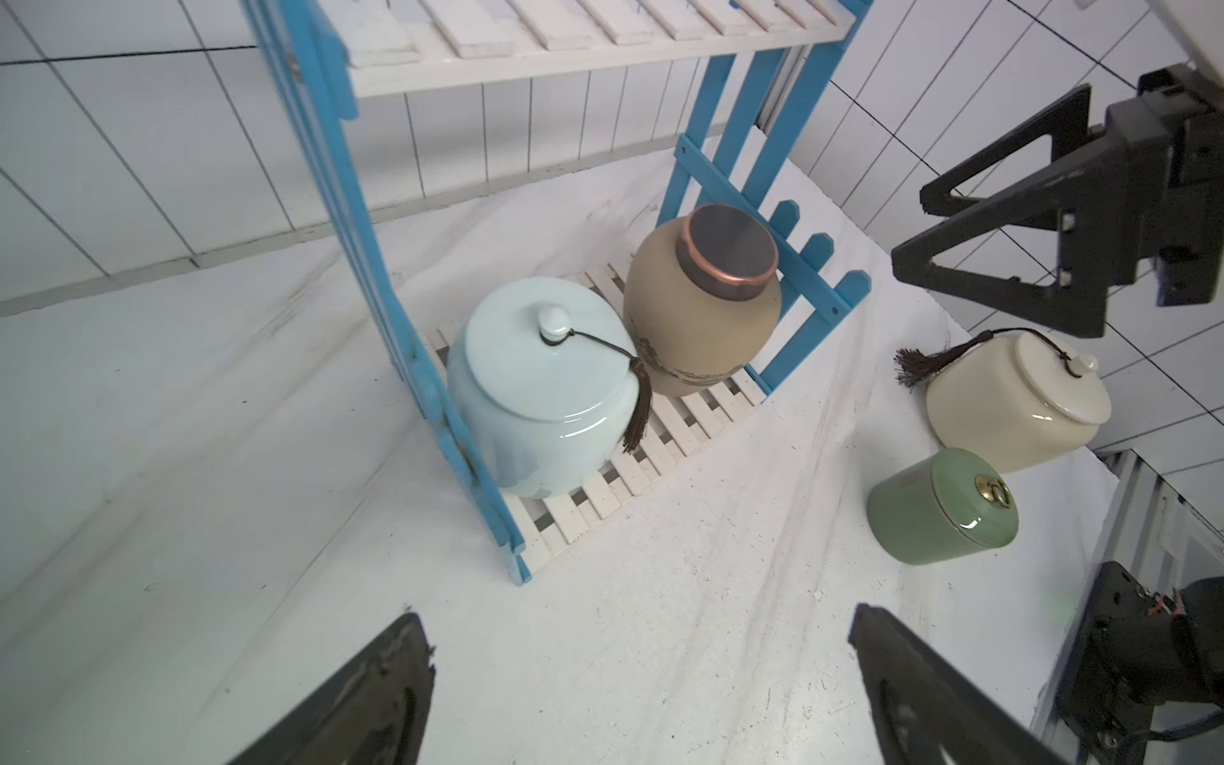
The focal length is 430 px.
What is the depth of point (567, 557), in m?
0.33
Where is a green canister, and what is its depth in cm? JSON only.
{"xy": [941, 511], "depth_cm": 34.6}
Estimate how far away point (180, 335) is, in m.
0.33
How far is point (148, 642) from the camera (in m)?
0.25
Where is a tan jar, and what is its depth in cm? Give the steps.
Position in the image: (703, 291)
Opposite edges: (672, 220), (737, 369)
Span in the image = √((737 − 672)² + (369 − 220)²) = 163 px
Physical span ≈ 11.4 cm
Distance = focal length × physical span ÷ span in the image = 430 × 11.4 ÷ 163 = 30.1 cm
